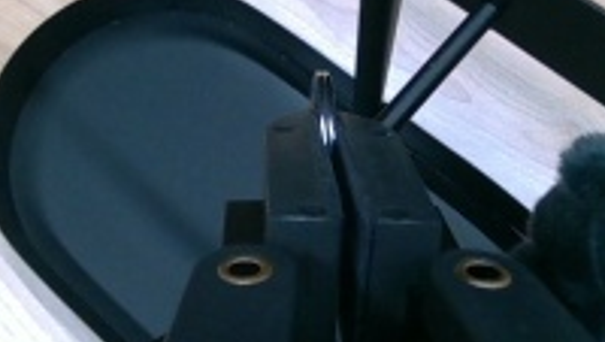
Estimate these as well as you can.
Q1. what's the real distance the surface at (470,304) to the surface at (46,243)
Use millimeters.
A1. 274 mm.

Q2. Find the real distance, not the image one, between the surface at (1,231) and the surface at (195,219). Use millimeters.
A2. 85 mm.

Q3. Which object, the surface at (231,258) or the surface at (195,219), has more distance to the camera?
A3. The surface at (195,219).

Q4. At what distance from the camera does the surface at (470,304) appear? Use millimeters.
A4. 70 mm.

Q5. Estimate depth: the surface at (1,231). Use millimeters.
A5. 279 mm.

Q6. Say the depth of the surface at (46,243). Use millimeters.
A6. 305 mm.

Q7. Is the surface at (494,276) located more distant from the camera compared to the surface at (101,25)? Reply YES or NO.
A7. NO.

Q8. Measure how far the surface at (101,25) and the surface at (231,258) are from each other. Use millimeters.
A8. 285 mm.

